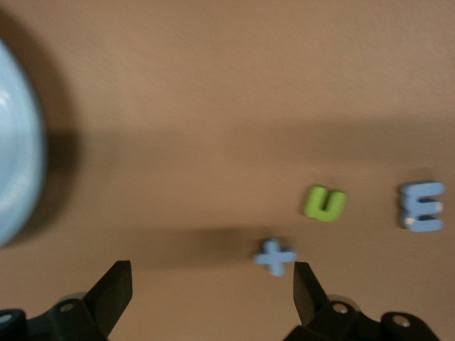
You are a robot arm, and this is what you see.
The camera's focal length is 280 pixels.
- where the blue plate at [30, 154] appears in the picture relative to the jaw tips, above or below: above
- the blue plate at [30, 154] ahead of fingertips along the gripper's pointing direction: 2 centimeters
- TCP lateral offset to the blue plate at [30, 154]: left 12 centimeters
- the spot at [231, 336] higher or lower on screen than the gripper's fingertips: lower
